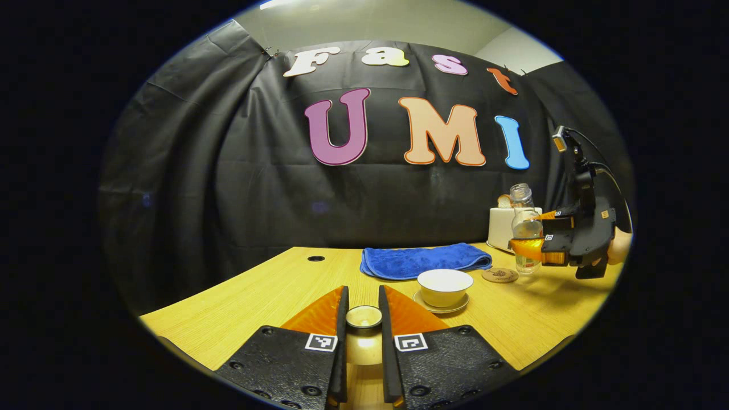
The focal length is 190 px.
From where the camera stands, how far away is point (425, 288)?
0.23m

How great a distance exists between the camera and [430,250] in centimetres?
48.3

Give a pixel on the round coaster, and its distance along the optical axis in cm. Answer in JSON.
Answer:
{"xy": [500, 275], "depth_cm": 28.5}

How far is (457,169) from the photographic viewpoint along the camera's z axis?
604mm

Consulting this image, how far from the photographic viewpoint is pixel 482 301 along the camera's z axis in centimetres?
21.9

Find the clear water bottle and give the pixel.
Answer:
(520, 196)

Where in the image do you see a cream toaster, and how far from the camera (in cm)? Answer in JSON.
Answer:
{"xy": [500, 228], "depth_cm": 50.0}

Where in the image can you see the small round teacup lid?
[363,318]

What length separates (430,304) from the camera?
0.741 feet

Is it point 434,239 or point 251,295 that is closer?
point 251,295

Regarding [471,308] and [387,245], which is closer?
[471,308]

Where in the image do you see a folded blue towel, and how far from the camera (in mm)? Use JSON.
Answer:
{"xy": [424, 260], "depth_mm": 405}

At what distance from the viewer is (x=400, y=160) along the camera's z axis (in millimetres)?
612

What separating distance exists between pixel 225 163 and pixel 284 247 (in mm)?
446

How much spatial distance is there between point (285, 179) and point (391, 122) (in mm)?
471

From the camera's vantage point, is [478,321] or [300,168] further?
[300,168]

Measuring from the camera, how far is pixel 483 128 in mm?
589

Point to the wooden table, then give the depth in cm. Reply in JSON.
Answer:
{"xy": [239, 296], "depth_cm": 24.2}

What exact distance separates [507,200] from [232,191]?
98.1 centimetres

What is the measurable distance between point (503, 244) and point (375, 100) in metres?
0.76

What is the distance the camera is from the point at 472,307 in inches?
8.21

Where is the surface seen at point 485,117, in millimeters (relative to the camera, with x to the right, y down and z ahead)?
(552, -475, 587)

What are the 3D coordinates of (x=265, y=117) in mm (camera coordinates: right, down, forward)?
(-422, -452, 603)
